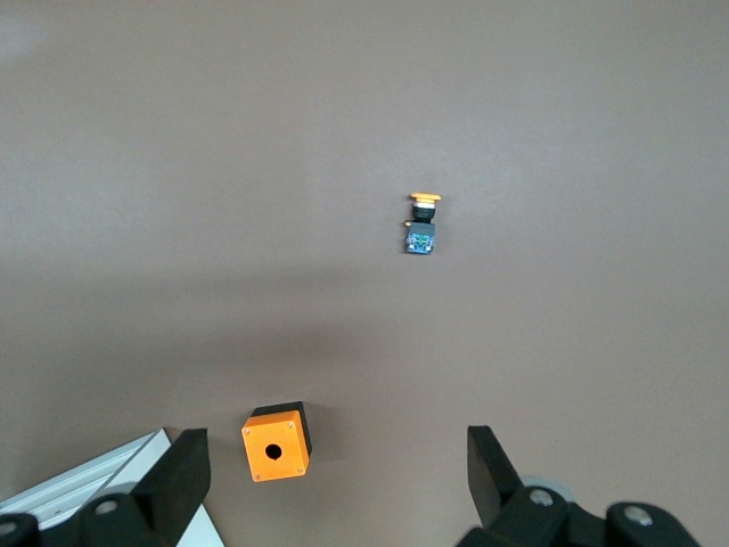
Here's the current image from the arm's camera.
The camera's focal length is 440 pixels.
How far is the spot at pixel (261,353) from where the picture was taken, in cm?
Depth: 63.1 cm.

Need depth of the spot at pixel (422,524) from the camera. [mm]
Depth: 658 mm.

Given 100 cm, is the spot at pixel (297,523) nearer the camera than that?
yes

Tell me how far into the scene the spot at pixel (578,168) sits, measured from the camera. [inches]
Roughly 22.8 in.

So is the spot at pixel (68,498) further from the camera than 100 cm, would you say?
no

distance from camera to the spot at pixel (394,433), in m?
Its depth is about 0.640 m.

